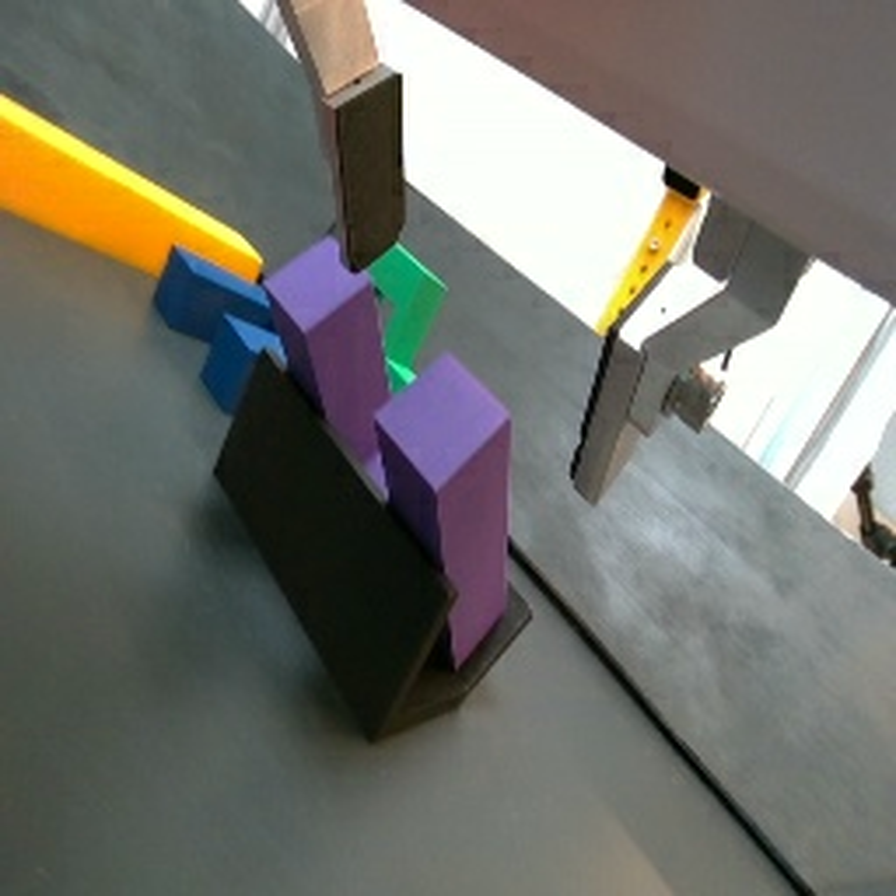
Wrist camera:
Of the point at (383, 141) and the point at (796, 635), the point at (796, 635) is lower.
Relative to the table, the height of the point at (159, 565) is zero inches.
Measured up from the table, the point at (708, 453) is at five inches.
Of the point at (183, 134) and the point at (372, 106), the point at (372, 106) is higher.
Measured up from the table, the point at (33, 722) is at zero inches.
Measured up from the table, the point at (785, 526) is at five inches.
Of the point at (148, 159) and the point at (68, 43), the point at (148, 159) is lower.
